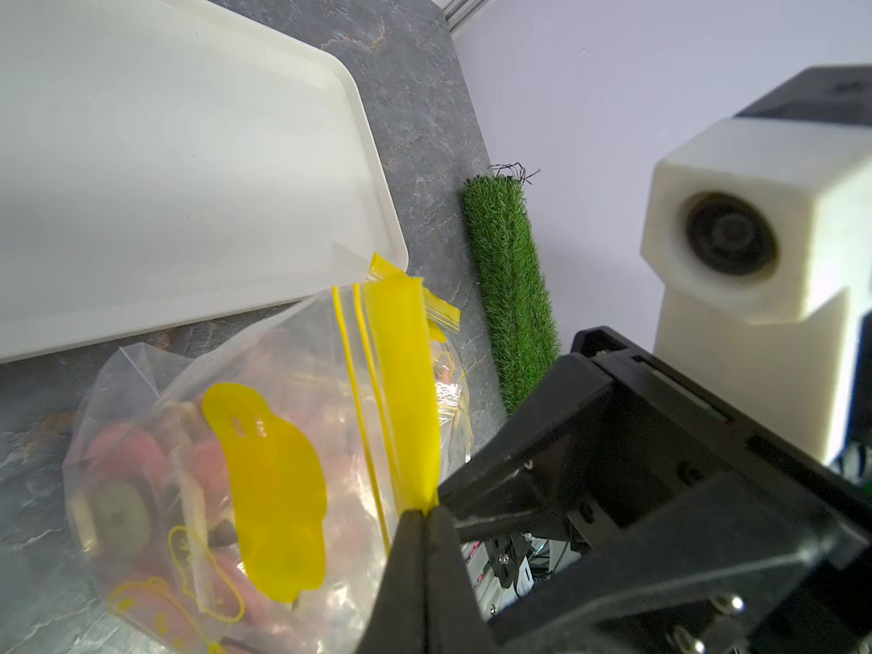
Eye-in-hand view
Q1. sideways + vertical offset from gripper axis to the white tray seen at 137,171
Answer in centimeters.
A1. It's 17.9 centimeters to the left and 6.3 centimeters up in the gripper's frame.

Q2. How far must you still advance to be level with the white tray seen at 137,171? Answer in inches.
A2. Looks like 7.5 inches.

